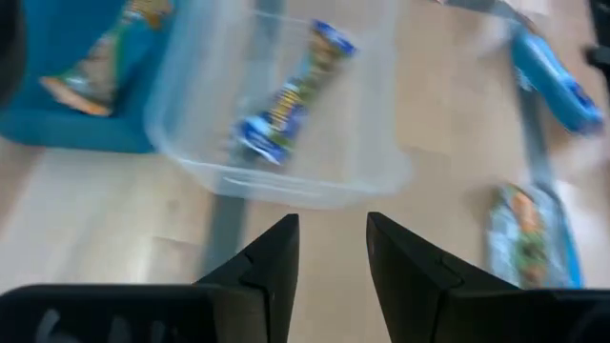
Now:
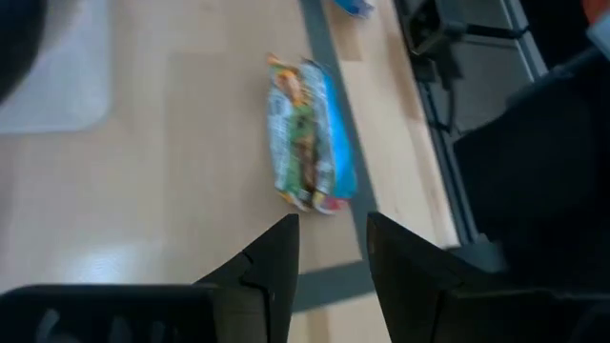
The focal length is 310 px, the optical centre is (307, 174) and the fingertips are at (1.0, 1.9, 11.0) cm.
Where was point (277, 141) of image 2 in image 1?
[499, 262]
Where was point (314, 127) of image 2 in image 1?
[542, 259]
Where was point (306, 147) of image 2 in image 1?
[533, 279]
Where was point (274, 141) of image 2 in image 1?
[494, 261]
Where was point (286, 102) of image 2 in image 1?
[513, 224]
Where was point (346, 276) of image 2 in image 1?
out of view
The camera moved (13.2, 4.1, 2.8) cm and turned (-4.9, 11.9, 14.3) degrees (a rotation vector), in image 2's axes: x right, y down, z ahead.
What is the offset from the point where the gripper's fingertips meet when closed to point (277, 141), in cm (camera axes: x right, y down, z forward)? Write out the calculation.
Match in image 1: (499, 262)
Lens distortion: small
Corrected for the turn = (499, 262) rotated by (4.9, -11.9, -14.3) degrees = (428, 190)
Shift in x = 428 - 277 = 151 px
Pixels from centre = 428 - 307 = 121 px
Depth = (focal length * move right - pixels from centre * move ahead) / shift = (310 * 13.2 - 121 * 2.8) / 151 = (4092 - 338.8) / 151 = 3753.2 / 151 = 24.9 cm
Right of the camera = (x - centre x) * depth / focal length = (277 - 307) * 24.9 / 310 = -2.4 cm
Down from the camera = (y - centre y) * depth / focal length = (141 - 174) * 24.9 / 310 = -2.7 cm
From the fingertips = (right, down, depth) - fingertips = (-2.4, -2.7, 24.9) - (1.0, 1.9, 11.0) = (-3.4, -4.6, 13.9) cm
Between the fingers? no
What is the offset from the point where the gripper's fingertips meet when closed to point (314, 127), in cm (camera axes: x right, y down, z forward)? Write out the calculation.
Match in image 1: (542, 259)
Lens distortion: small
Corrected for the turn = (542, 259) rotated by (4.9, -11.9, -14.3) degrees = (460, 178)
Shift in x = 460 - 314 = 146 px
Pixels from centre = 460 - 307 = 153 px
Depth = (focal length * move right - pixels from centre * move ahead) / shift = (310 * 13.2 - 153 * 2.8) / 146 = (4092 - 428.4) / 146 = 3663.6 / 146 = 25.1 cm
Right of the camera = (x - centre x) * depth / focal length = (314 - 307) * 25.1 / 310 = 0.6 cm
Down from the camera = (y - centre y) * depth / focal length = (127 - 174) * 25.1 / 310 = -3.8 cm
From the fingertips = (right, down, depth) - fingertips = (0.6, -3.8, 25.1) - (1.0, 1.9, 11.0) = (-0.4, -5.7, 14.1) cm
Between the fingers? no
